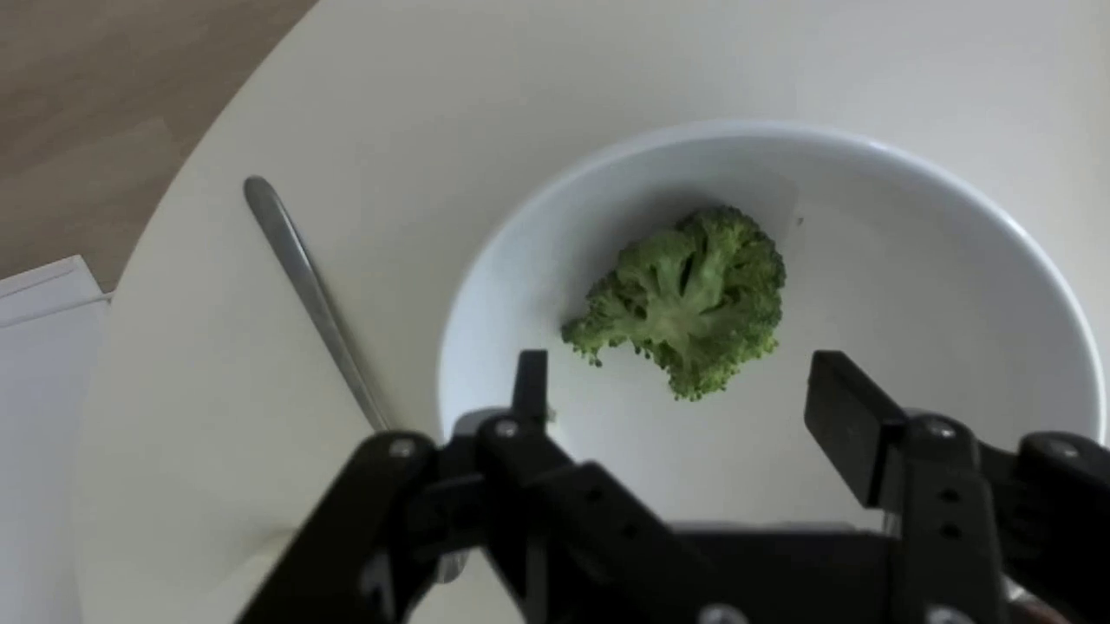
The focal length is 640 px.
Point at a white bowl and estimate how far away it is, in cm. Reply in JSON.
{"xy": [936, 286], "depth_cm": 18.2}
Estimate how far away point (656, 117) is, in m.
0.208
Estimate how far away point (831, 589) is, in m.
0.085
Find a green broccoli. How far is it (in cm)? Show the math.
Pixel: (686, 304)
Endpoints: (620, 251), (757, 359)
Size in pixels = sqrt((757 - 620)^2 + (359 - 251)^2) = 174 px
Real size: about 5.4 cm
Depth = focal length * real size / size in pixels = 640 * 5.4 / 174 = 19.9 cm
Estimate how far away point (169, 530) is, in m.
0.354
